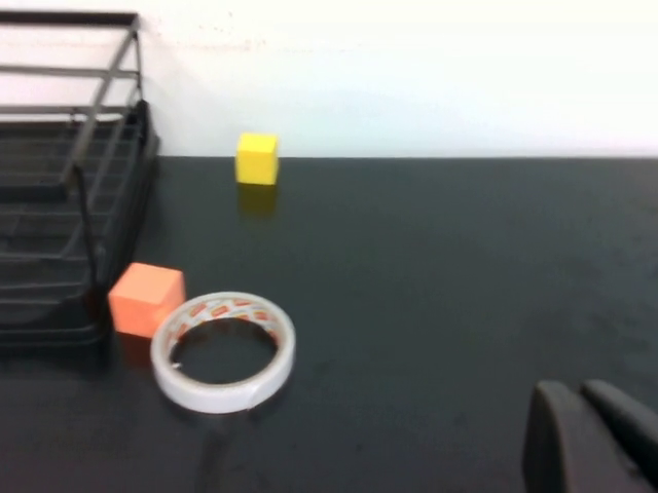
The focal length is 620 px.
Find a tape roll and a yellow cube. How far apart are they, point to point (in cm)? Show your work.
Tape roll: at (197, 395), depth ≈ 39.6 cm
Yellow cube: at (257, 161), depth ≈ 59.9 cm
Difference across the image ≈ 18.2 cm
Depth difference = 59.9 - 39.6 = 20.3 cm
Straight-line distance = sqrt(difference across the image^2 + depth difference^2) = sqrt(18.2^2 + 20.3^2) = 27.3 cm
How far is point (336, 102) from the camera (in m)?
0.66
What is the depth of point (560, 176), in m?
0.66
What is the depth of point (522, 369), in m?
0.45
